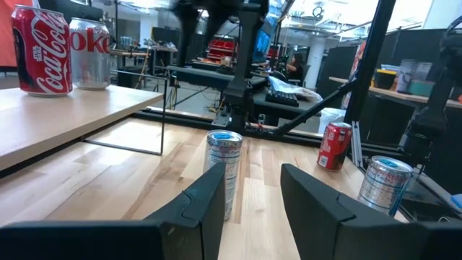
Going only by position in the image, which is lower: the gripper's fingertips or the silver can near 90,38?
the gripper's fingertips
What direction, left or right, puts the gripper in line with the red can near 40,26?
left
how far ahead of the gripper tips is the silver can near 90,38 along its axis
346 mm
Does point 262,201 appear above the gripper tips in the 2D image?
no
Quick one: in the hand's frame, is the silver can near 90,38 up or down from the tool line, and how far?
up: 72 mm
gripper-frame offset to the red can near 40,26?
left: 278 mm, up: 84 mm and forward: 254 mm
